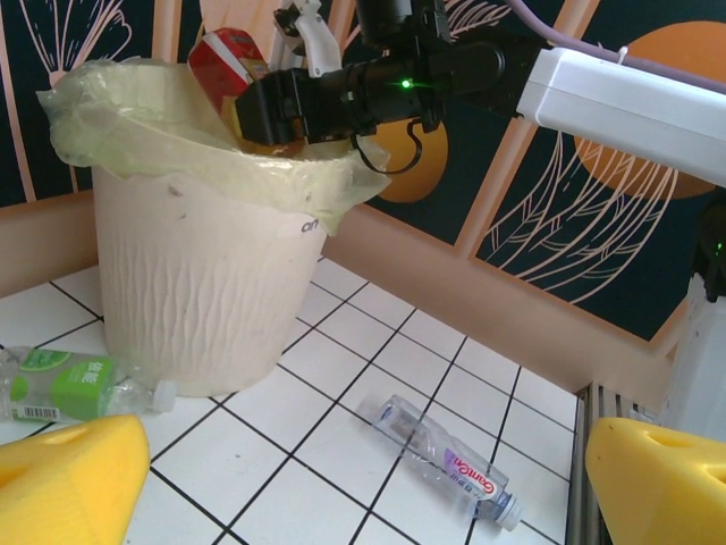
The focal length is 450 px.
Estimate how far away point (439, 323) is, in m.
0.788
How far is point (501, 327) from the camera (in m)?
0.817
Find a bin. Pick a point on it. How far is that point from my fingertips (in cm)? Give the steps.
Where the fingertips would meet: at (367, 438), depth ~ 9.4 cm
Bin: at (212, 229), depth ~ 37.7 cm
Forward = object depth - fingertip depth = 37.7 - 9.4 = 28.3 cm
Right of the fingertips ~ -12.6 cm
Down from the fingertips ~ -7.2 cm
Total distance = sqrt(forward**2 + right**2 + down**2) = sqrt(28.3**2 + (-12.6)**2 + (-7.2)**2) = 31.8 cm
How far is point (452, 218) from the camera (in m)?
0.792
